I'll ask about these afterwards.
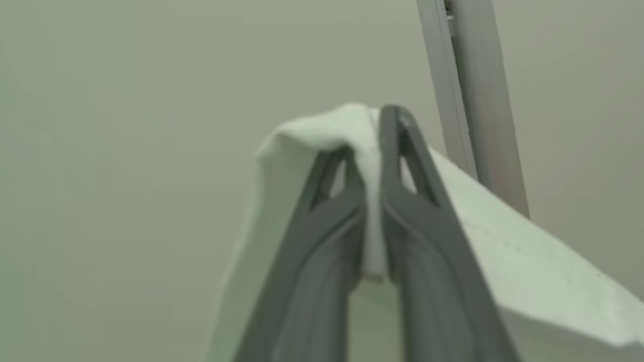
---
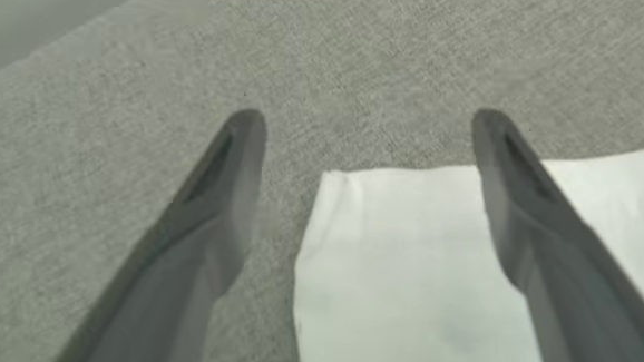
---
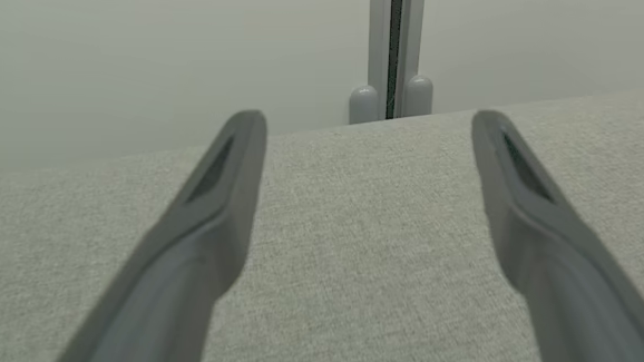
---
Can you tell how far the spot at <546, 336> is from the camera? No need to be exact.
About 0.07 meters
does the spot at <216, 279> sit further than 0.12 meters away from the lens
No
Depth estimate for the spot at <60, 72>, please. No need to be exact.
About 0.62 meters
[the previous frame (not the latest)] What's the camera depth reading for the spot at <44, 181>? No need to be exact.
About 0.17 meters
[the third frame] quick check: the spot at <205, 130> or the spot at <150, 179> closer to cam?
The spot at <150, 179>
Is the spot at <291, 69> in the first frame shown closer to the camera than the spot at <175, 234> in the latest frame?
No
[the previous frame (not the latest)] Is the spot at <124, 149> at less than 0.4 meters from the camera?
Yes
